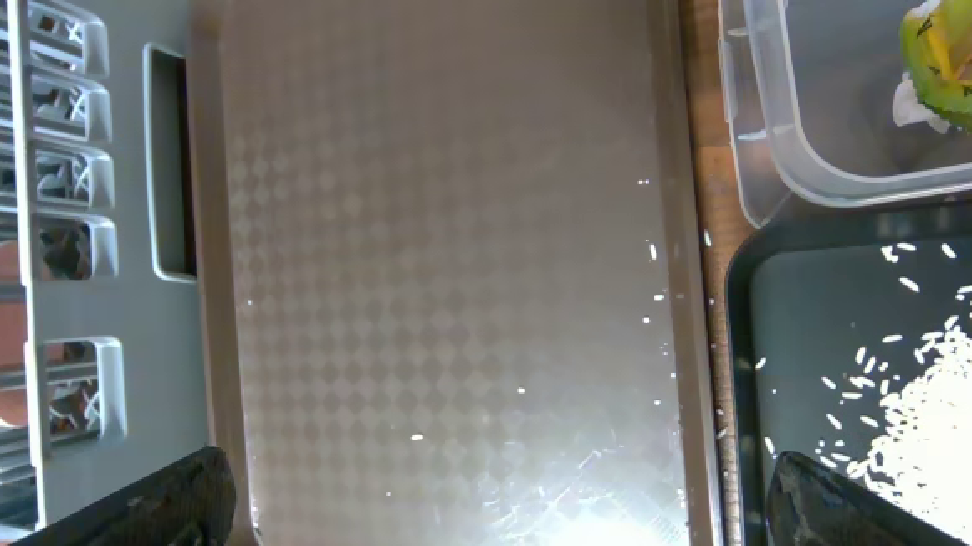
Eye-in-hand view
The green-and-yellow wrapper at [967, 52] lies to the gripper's right.
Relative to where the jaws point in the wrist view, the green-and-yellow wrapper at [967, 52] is 7.1cm up.
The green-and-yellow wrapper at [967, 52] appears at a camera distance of 17.4cm.
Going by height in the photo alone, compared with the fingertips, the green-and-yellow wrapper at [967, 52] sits higher.
